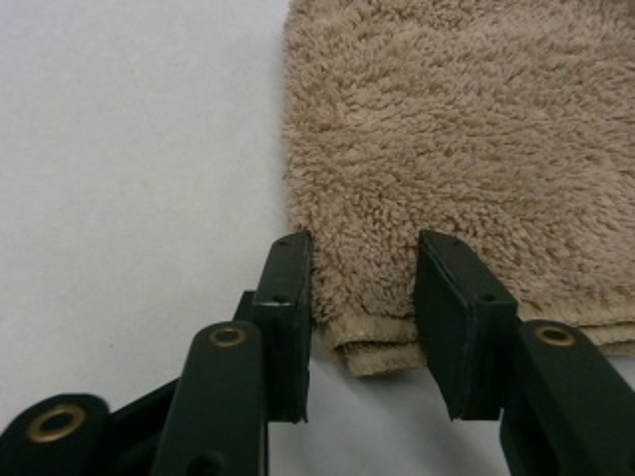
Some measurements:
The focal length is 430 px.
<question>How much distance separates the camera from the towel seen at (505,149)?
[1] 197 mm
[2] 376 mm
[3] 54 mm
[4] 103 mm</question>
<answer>[4] 103 mm</answer>
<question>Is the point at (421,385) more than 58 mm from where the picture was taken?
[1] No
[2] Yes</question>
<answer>[2] Yes</answer>
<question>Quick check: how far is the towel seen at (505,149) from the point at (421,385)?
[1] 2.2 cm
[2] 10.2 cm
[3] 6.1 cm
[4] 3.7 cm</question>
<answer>[3] 6.1 cm</answer>
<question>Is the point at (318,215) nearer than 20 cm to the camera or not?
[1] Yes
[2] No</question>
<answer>[1] Yes</answer>
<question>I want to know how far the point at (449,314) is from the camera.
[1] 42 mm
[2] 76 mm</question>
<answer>[2] 76 mm</answer>
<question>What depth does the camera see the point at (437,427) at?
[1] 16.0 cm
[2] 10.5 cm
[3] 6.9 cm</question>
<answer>[2] 10.5 cm</answer>
